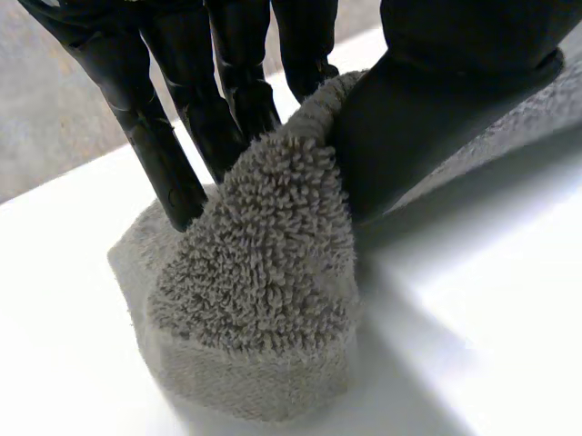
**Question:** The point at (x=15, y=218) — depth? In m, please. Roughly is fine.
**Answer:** approximately 0.50 m

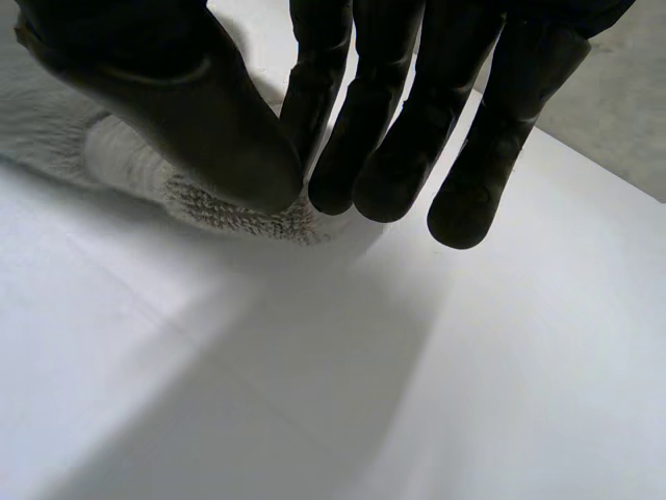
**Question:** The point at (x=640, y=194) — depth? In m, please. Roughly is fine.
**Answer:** approximately 0.51 m

